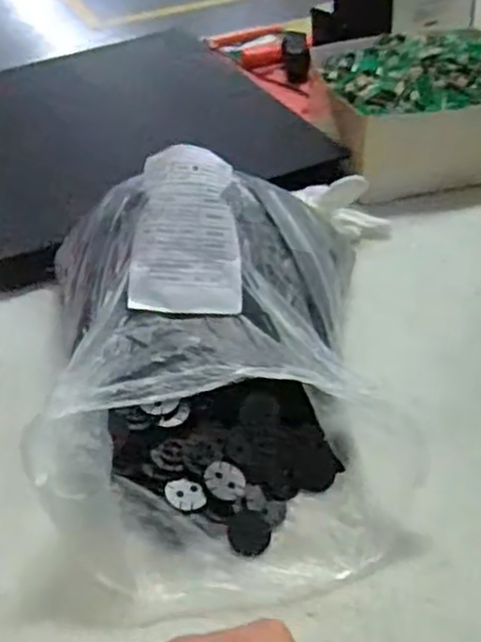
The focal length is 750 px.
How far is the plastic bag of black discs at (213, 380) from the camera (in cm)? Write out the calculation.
Endpoints: (198, 147), (198, 612)
True size: about 30.4 cm
Size in the image = 612 - 147 = 465 px
Distance = focal length * true size / size in the image = 750 * 30.4 / 465 = 49.0 cm
